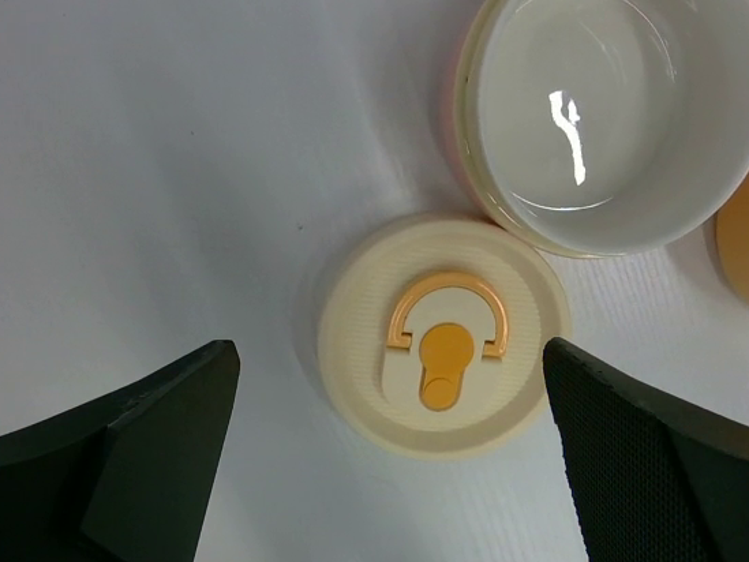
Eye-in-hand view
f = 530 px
lateral correction for the bowl near (615, 79) (inches; positive means left): -4
axial distance tip to the bowl near (615, 79) (inches): 5
lens-to-lid near (444, 311) distance (inches): 9
the lid near (444, 311) L/R of the jaws: right
